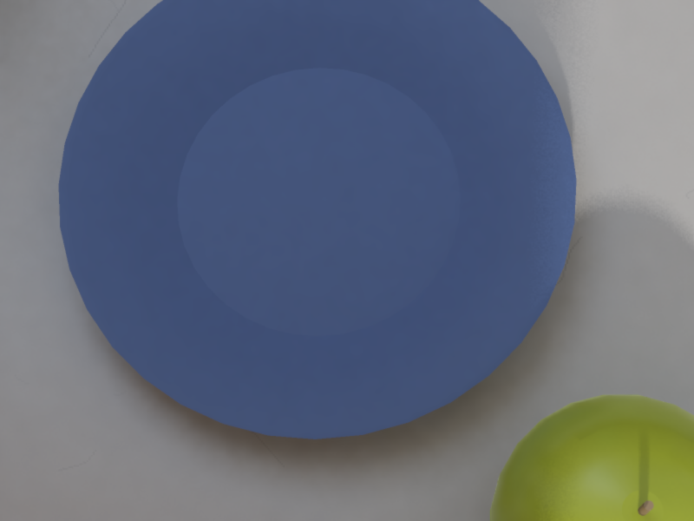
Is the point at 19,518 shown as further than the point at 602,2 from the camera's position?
No

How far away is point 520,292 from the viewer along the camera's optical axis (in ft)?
1.581

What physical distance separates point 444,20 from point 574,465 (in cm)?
16.4

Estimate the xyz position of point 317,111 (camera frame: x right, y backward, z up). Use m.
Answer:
(-0.009, -0.514, 0.049)

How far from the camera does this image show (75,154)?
1.628 ft

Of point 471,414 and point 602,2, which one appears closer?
point 471,414

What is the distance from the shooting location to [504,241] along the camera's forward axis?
1.613ft

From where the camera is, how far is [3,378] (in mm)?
495

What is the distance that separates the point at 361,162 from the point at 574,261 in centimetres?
7.5

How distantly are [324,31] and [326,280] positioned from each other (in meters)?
0.084

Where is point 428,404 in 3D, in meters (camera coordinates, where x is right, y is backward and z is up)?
(0.024, -0.470, -0.043)

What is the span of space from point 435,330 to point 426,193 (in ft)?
0.156

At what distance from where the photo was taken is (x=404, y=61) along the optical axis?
514 millimetres

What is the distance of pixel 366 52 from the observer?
0.517 metres

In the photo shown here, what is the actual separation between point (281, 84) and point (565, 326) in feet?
0.399

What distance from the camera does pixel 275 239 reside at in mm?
502

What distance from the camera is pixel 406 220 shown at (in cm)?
50.3

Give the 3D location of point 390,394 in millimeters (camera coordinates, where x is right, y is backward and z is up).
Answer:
(13, -474, -40)

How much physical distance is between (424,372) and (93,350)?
0.106 meters

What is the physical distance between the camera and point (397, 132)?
51.1cm
